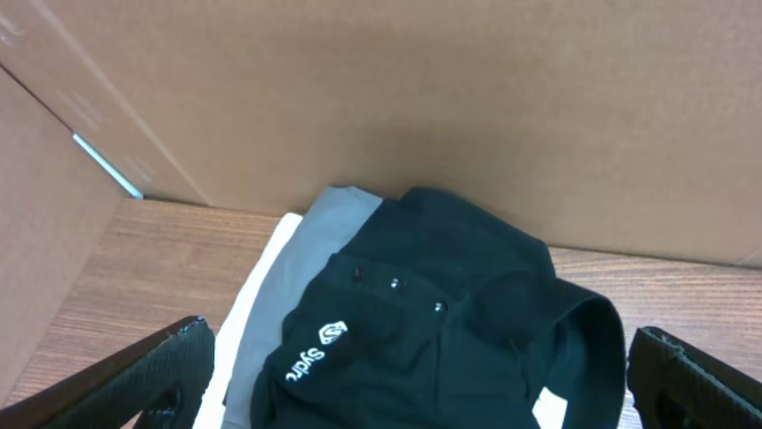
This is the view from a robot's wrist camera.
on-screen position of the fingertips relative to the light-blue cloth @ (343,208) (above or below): below
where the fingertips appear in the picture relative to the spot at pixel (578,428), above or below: above
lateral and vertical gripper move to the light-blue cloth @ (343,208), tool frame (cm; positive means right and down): -8.1, 14.2
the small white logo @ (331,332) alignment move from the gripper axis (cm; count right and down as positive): -7.0, 17.3
